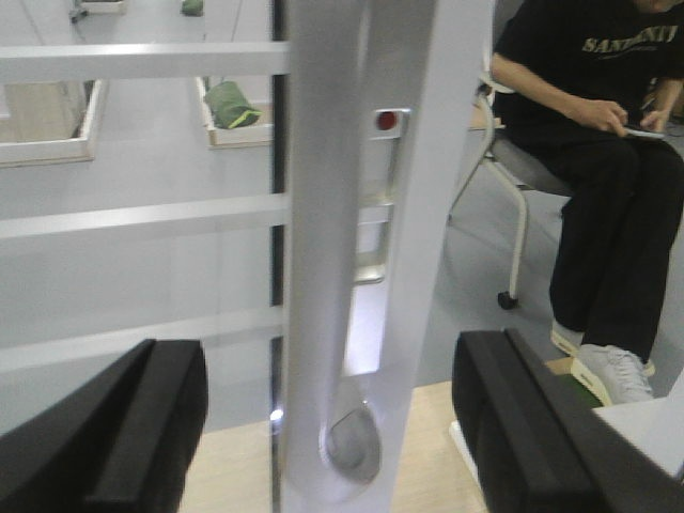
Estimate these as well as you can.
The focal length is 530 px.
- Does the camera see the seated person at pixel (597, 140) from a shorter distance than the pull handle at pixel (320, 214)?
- no
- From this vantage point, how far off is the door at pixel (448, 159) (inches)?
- about 10.8 inches
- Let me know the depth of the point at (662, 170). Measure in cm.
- about 123.3 centimeters
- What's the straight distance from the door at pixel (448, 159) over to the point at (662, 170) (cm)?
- about 120.0 centimeters
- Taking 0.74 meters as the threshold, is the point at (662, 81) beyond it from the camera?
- yes
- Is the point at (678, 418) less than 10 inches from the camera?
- no
